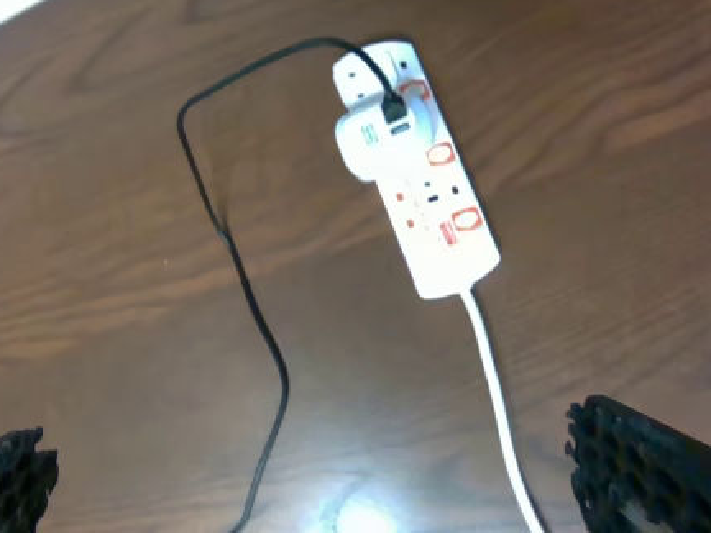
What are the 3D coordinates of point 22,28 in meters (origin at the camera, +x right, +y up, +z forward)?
(-0.342, 0.246, 0.503)

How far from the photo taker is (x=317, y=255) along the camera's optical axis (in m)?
0.45

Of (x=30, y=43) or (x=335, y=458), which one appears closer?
(x=335, y=458)

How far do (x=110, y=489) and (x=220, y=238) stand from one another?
0.25 metres

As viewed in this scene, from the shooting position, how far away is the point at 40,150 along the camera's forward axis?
0.49 meters

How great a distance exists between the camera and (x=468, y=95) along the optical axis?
17.37 inches

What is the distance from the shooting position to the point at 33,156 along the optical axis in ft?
1.61

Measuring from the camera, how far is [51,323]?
477 mm

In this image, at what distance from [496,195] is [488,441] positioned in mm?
190

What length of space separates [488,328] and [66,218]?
1.296 feet

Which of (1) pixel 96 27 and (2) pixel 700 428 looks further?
(1) pixel 96 27

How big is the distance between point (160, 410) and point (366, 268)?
8.78 inches

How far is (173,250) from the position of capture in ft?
1.53

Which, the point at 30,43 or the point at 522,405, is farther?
the point at 30,43

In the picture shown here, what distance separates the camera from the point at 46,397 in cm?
47.3

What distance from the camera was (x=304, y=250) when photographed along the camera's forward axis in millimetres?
450

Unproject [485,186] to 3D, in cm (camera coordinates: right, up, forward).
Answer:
(10.0, 6.3, 43.4)

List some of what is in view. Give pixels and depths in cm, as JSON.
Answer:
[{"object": "socket", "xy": [414, 176], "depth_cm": 41.6}]
